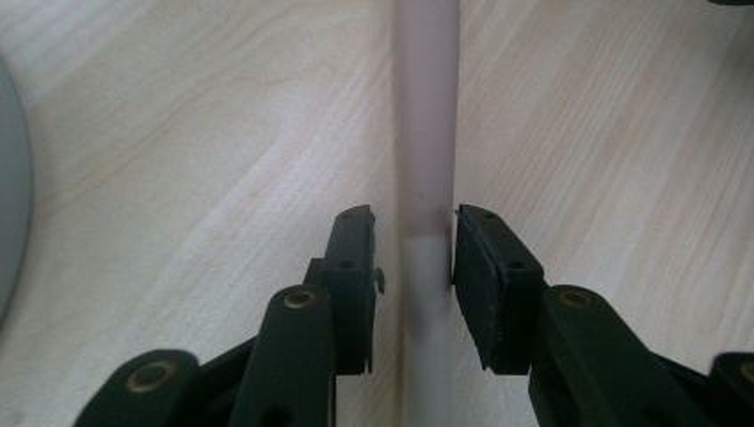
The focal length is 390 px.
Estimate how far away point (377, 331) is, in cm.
10.9
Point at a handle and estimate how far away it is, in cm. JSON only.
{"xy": [427, 107], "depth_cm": 10.9}
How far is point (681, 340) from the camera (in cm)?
13.1
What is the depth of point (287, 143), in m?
0.122
